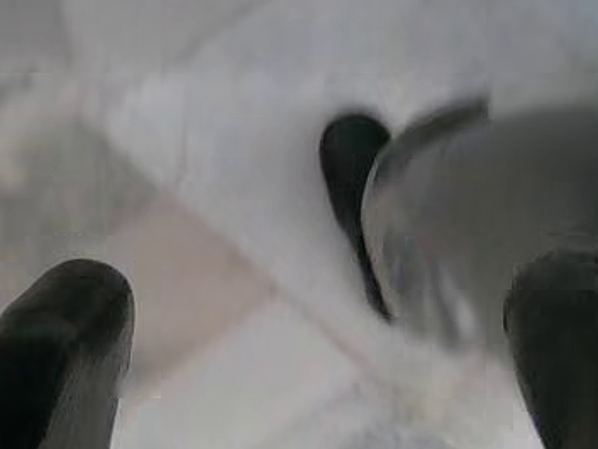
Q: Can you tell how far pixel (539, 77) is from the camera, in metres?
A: 0.590 metres.
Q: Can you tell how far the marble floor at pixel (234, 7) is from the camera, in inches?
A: Depth: 22.4 inches.
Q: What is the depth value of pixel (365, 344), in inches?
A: 24.3 inches, roughly.
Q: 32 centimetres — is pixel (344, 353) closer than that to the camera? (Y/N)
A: N
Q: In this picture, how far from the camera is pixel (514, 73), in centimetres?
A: 58.8 centimetres from the camera.
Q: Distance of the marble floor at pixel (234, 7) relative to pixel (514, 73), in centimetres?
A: Estimated: 24.0 centimetres.
